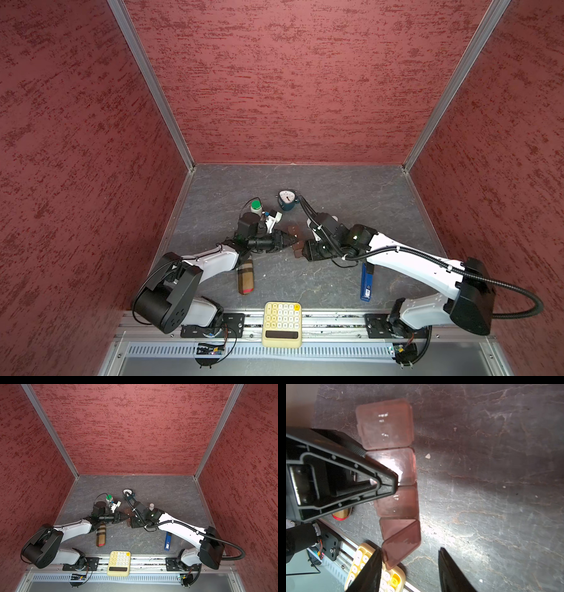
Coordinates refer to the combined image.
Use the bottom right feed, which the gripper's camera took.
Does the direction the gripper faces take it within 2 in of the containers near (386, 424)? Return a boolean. false
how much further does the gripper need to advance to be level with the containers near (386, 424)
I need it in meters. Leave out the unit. 0.034
